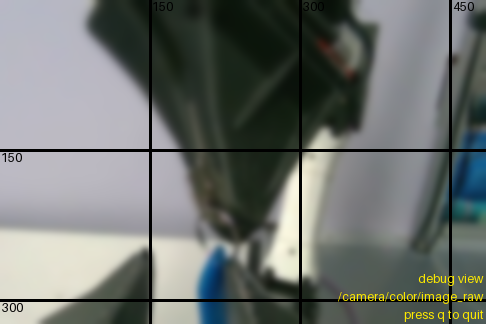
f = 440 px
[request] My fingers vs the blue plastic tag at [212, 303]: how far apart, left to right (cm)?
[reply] My estimate is 0.9 cm to the right.
